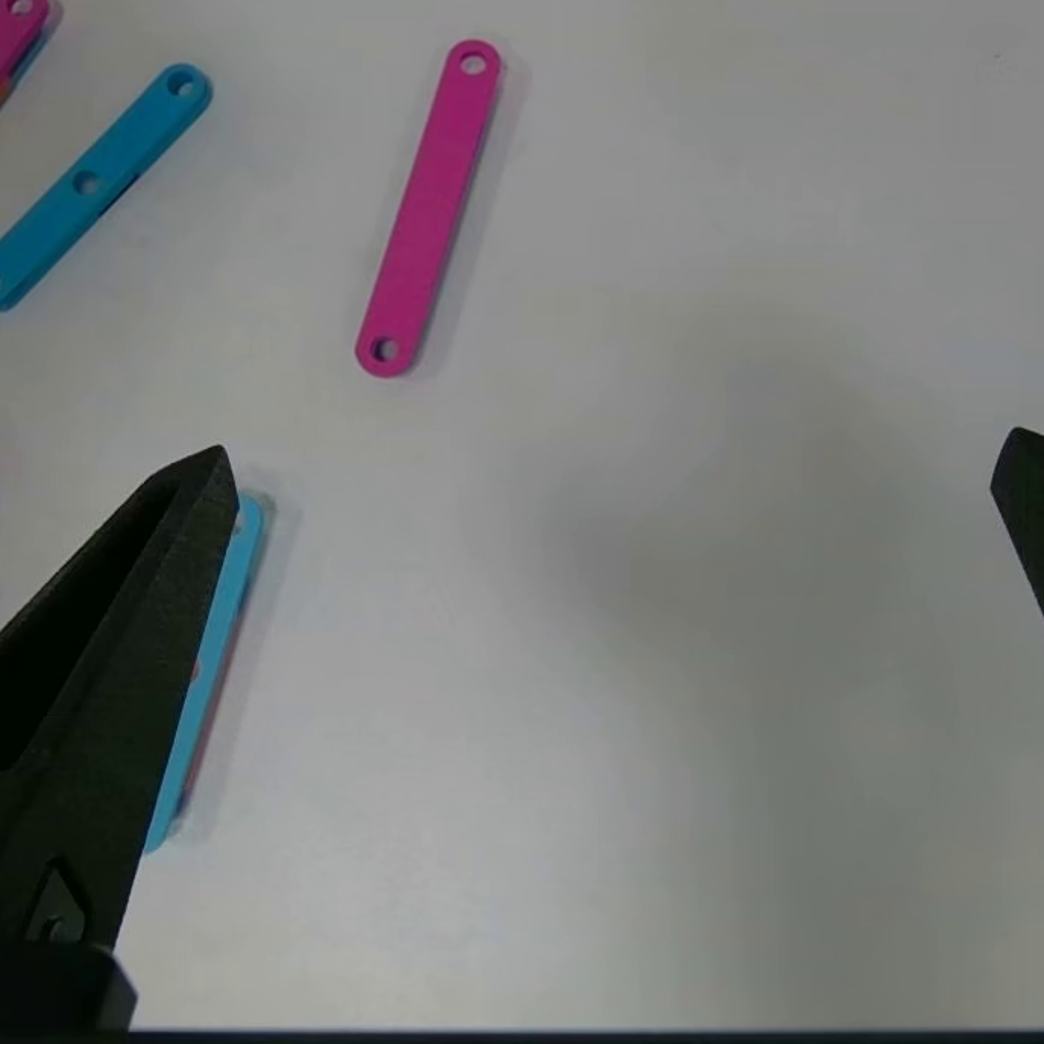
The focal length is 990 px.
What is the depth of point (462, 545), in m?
0.336
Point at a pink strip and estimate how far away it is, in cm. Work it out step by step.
Position in the image: (468, 82)
Edge pixels: (378, 374), (484, 43)
Apparent span = sqrt((484 - 378)**2 + (374 - 43)**2) = 348 px
Real span ~ 13.0 cm
Depth = focal length * real span / apparent span = 990 * 13.0 / 348 = 37.0 cm
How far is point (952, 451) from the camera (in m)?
0.338
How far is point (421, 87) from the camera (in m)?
0.369
